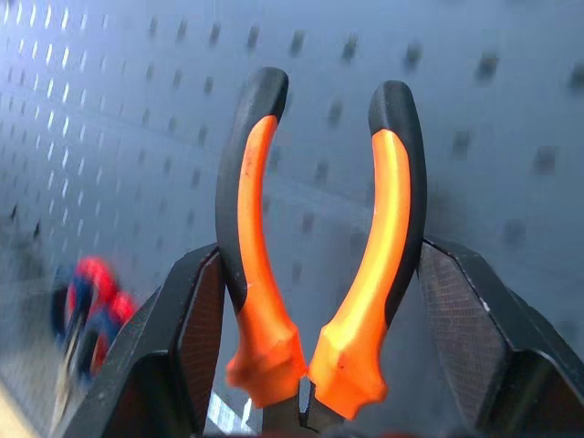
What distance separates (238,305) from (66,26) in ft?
0.82

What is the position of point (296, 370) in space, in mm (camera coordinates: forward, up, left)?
(84, -35, -2)

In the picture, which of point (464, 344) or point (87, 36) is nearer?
point (464, 344)

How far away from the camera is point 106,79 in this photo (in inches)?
8.56

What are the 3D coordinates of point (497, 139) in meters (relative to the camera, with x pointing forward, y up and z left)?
(0.114, 0.026, -0.067)

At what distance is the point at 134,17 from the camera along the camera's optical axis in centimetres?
19.4

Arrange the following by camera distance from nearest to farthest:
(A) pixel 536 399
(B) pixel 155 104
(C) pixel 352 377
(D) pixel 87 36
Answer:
(A) pixel 536 399 → (C) pixel 352 377 → (B) pixel 155 104 → (D) pixel 87 36

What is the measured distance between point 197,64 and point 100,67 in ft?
0.27

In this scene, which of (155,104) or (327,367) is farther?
(155,104)

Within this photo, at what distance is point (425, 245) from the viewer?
8.7 centimetres

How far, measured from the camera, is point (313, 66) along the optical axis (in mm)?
143

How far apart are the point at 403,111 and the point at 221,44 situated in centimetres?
11.3

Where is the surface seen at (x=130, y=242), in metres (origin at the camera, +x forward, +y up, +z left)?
(0.227, -0.014, 0.099)

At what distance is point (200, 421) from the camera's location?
0.07m

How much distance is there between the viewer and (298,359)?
84mm

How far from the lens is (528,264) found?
113 millimetres

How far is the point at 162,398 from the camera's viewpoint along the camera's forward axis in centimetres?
6.3

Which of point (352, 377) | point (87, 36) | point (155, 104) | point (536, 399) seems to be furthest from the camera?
point (87, 36)

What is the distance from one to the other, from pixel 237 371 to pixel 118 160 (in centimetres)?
18.1

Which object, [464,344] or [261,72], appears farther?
[261,72]

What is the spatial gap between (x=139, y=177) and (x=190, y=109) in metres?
0.06

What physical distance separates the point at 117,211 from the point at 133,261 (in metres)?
0.03

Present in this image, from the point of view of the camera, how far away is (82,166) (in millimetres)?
246
